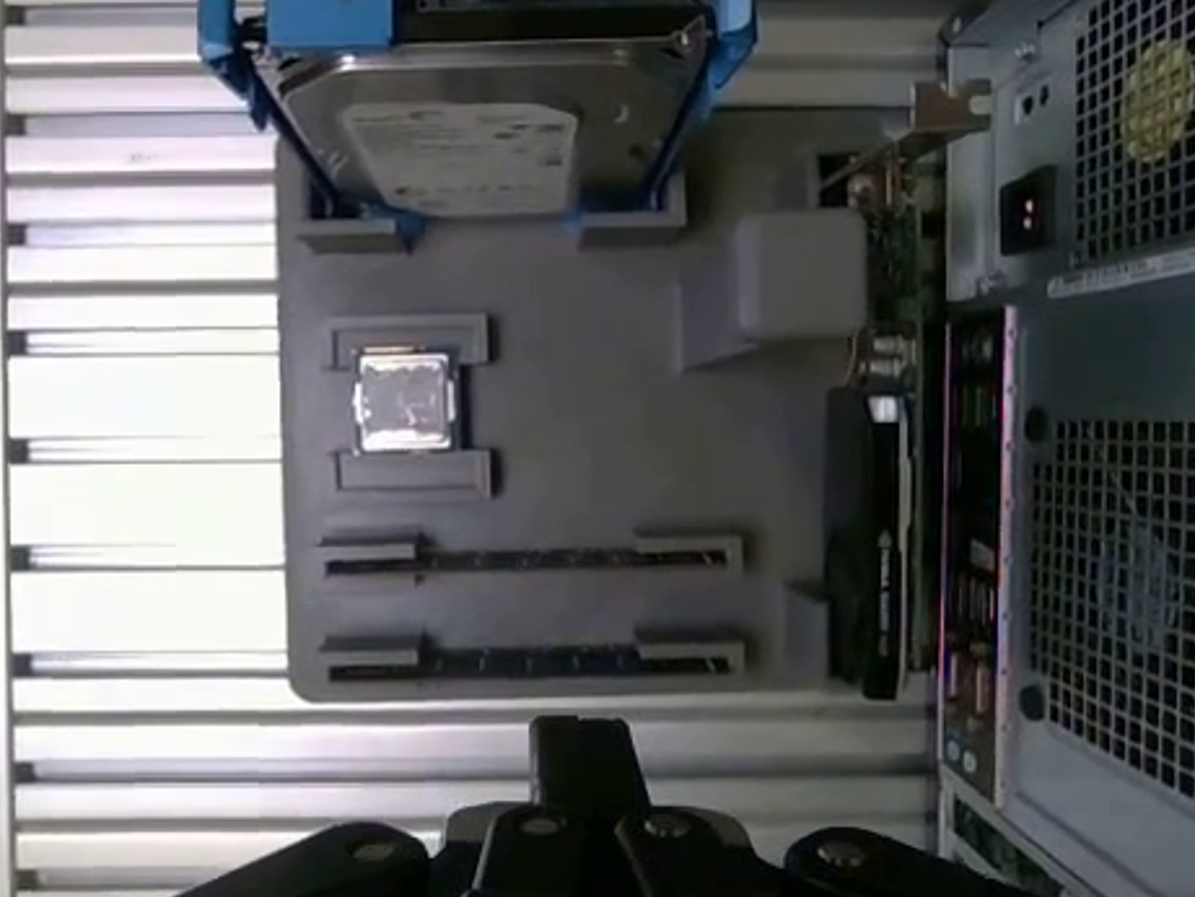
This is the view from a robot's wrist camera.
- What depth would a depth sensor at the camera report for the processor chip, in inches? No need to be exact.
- 14 inches.
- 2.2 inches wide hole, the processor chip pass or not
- Yep.
